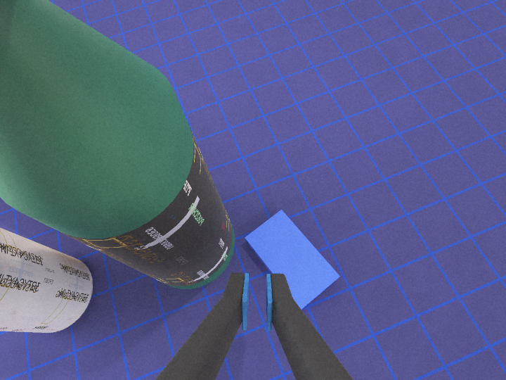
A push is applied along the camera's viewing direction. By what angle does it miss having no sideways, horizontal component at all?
25 degrees.
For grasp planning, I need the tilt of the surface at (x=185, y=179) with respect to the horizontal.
89 degrees.
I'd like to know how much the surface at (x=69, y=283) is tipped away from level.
90 degrees.
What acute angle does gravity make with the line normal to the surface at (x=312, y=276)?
0 degrees.
